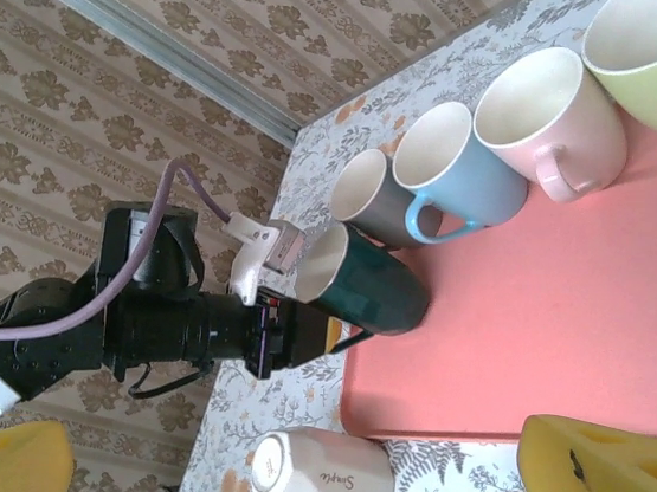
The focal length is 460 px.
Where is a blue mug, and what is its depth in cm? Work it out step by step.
Pixel: (442, 131)
Opposite edges: (407, 132), (484, 226)
Span in pixels = √((484 − 407)² + (226 − 132)²) = 122 px
Physical span ≈ 11.2 cm
Depth = focal length × physical span / span in pixels = 460 × 11.2 / 122 = 42.2 cm
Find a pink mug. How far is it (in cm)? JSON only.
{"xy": [565, 135], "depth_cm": 30.6}
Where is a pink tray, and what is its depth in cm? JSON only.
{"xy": [543, 323], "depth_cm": 35.6}
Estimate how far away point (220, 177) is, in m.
0.903
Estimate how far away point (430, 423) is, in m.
0.404
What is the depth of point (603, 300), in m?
0.327
